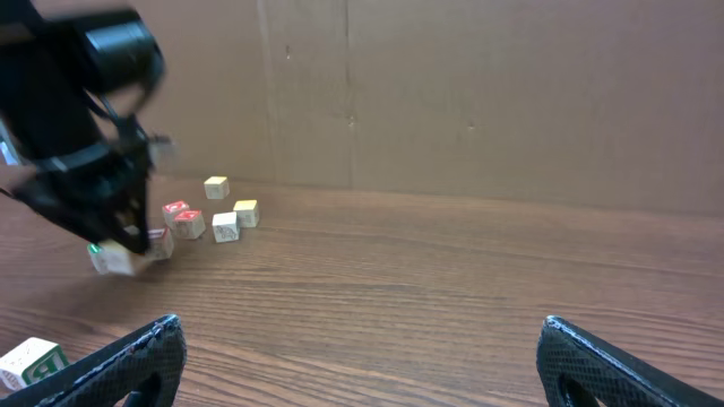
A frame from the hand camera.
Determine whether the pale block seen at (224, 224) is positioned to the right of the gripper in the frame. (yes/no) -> no
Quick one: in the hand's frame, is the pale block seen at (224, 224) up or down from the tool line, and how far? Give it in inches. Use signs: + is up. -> -6.2
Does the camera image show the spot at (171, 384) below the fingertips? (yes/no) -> yes
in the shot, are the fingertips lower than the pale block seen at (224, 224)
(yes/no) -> yes
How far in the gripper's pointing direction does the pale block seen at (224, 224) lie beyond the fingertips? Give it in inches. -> 14.1
